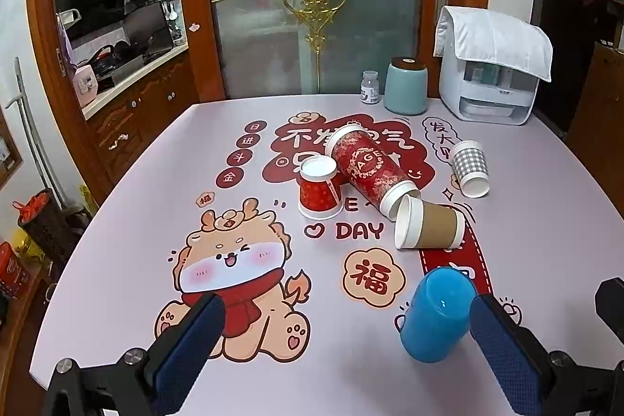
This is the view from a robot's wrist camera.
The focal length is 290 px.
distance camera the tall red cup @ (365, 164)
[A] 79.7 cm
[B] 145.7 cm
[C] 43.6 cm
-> [C] 43.6 cm
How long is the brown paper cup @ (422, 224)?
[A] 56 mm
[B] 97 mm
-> [B] 97 mm
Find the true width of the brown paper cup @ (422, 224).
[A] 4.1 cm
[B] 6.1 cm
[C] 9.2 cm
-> [B] 6.1 cm
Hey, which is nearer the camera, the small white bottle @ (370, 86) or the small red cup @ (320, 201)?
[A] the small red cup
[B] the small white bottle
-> [A] the small red cup
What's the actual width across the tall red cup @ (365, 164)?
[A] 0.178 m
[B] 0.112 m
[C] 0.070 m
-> [C] 0.070 m
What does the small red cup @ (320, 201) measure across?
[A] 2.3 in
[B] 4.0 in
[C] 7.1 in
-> [A] 2.3 in
